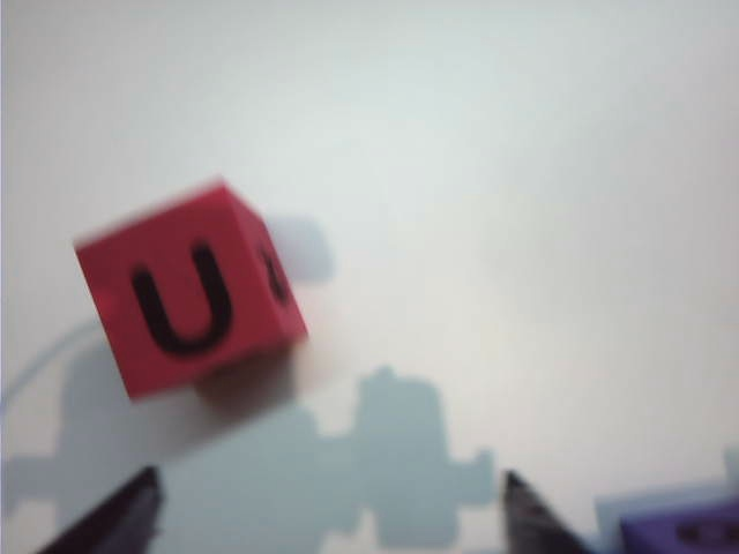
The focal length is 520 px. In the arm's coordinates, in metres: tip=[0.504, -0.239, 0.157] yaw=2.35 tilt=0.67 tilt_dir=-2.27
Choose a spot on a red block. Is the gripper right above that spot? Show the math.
Red block: pixel (188, 283)
Spot straight below the gripper: (372, 421)
Offset right in the picture ≈ -0.053 m
Offset up in the picture ≈ 0.045 m
Picture right, in the arm's axes = (cos(yaw), sin(yaw)) = (cos(2.35), sin(2.35)) = (-0.703, 0.711)
Picture up, in the arm's axes = (-sin(yaw), cos(yaw)) = (-0.711, -0.703)
Move = offset right * picture right + offset up * picture up = -0.053 * (-0.703, 0.711) + 0.045 * (-0.711, -0.703) = (0.005, -0.069) m
Target = tip + move = (0.504, -0.239) + (0.005, -0.069) = (0.509, -0.308) m
Distance to move = sqrt(0.005^2 + (-0.069)^2) = 0.069 m
Lined up (within 0.02 m)? 0.069 >= 0.02, so no
